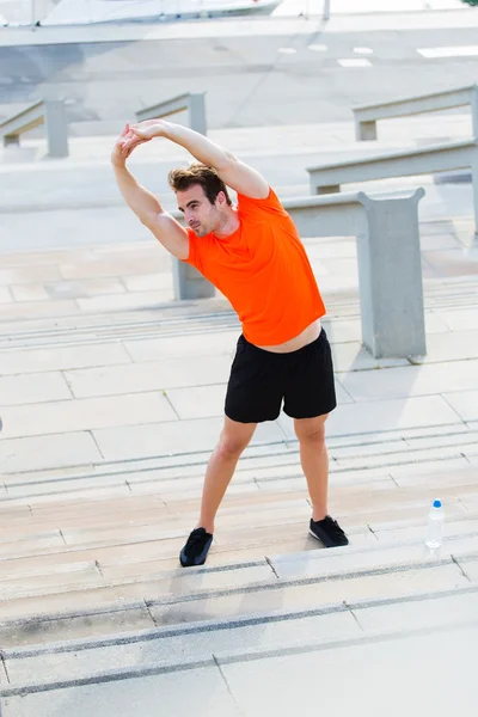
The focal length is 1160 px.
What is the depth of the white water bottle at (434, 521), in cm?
456.2
